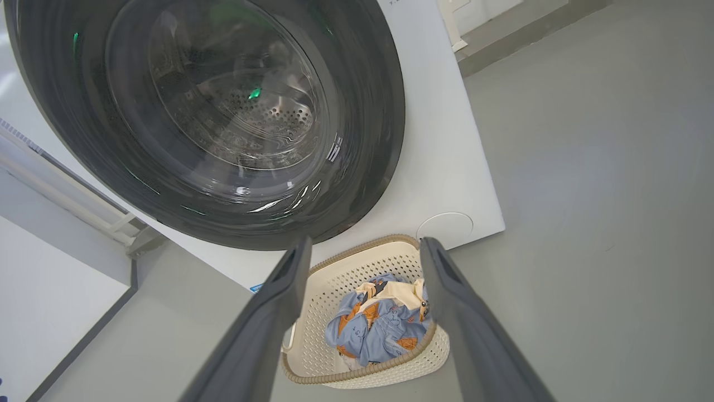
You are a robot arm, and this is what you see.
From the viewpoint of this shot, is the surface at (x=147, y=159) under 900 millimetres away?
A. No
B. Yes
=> B. Yes
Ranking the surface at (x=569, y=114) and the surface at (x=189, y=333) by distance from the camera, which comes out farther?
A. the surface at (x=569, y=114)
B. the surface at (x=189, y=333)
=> B. the surface at (x=189, y=333)
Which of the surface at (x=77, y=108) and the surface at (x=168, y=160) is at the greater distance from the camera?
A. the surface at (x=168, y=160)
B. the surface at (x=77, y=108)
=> A. the surface at (x=168, y=160)
